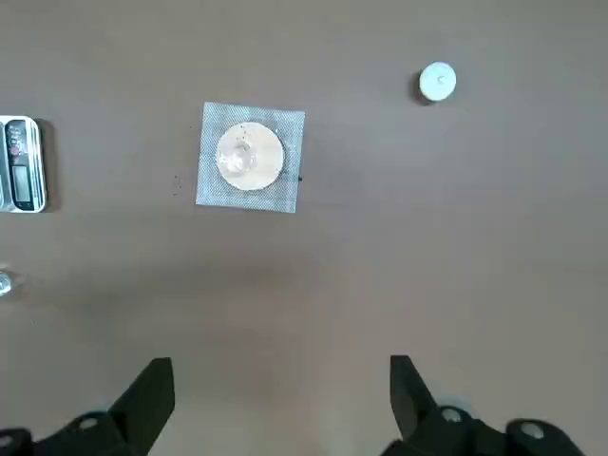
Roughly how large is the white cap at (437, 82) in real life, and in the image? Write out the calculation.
Actual span ≈ 5.3 cm
Edges: (437, 62), (437, 101)
Apparent span = 101 - 62 = 39 px
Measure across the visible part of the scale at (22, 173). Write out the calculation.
Actual span ≈ 14.8 cm
Edges: (23, 116), (23, 212)
Apparent span = 212 - 116 = 96 px
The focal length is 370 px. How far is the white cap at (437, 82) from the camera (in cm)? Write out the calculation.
Depth = focal length · actual span / apparent span = 370 · 5.3 / 39 = 50.3 cm
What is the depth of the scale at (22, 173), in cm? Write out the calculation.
Depth = focal length · actual span / apparent span = 370 · 14.8 / 96 = 57.0 cm
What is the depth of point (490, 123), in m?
0.564
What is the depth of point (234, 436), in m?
0.663
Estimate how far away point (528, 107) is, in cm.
55.9
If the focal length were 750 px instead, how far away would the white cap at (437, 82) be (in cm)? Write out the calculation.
Depth = focal length · actual span / apparent span = 750 · 5.3 / 39 = 101.9 cm
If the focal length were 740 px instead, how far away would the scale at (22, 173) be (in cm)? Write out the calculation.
Depth = focal length · actual span / apparent span = 740 · 14.8 / 96 = 114.1 cm
